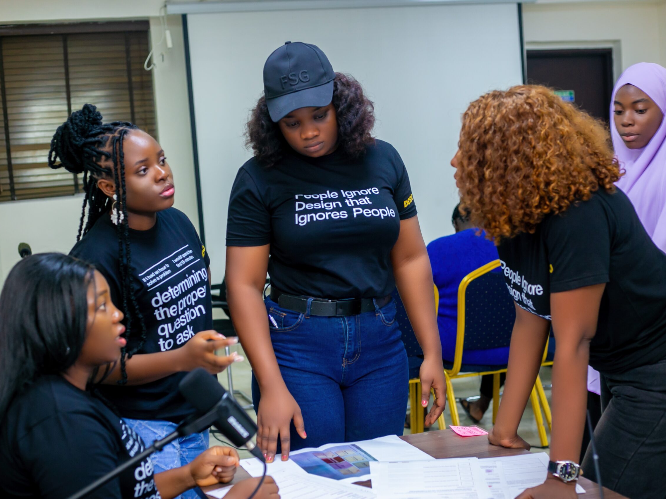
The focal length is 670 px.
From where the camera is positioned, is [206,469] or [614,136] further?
[614,136]

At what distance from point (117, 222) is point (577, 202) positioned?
0.91 metres

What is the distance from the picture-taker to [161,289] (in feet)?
4.55

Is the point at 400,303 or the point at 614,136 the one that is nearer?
the point at 614,136

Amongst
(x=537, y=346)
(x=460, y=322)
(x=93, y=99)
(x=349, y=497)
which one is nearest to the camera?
(x=349, y=497)

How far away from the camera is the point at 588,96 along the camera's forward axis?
5.59 m

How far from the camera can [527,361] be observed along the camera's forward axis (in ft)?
4.53

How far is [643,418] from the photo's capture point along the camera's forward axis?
127 centimetres

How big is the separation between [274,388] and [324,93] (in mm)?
660

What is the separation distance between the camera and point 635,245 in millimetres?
1205

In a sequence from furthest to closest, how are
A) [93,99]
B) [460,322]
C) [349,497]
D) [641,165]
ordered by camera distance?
[93,99] → [460,322] → [641,165] → [349,497]

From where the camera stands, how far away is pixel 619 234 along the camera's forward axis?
1.18 m

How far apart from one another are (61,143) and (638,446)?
1.34m

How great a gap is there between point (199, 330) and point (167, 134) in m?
3.60

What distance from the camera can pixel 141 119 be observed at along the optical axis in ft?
16.1

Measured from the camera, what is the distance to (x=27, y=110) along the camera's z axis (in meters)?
4.74

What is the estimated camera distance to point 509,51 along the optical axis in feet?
16.5

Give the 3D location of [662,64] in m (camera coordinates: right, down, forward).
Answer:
(2.70, -1.52, 5.48)

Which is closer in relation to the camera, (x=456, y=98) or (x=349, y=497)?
(x=349, y=497)

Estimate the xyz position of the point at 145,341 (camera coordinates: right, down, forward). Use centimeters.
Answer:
(-38, 19, 136)

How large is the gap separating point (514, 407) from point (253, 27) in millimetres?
3882

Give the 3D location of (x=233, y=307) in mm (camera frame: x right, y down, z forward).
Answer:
(-228, 131, 1520)

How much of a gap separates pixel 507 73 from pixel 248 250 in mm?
4062
